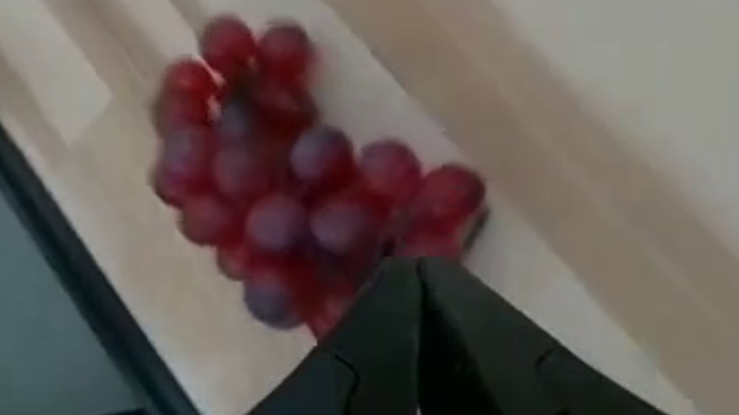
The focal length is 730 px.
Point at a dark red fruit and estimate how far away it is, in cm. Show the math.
Position in the image: (228, 43)
Endpoints: (207, 24), (248, 65)
Size in the image = √((248 - 207)² + (65 - 24)²) = 58 px
Actual size ≈ 1.9 cm
Distance = focal length × actual size / size in the image = 730 × 1.9 / 58 = 23.9 cm
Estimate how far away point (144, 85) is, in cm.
27.6
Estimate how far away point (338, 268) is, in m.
0.204
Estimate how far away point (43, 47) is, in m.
0.299
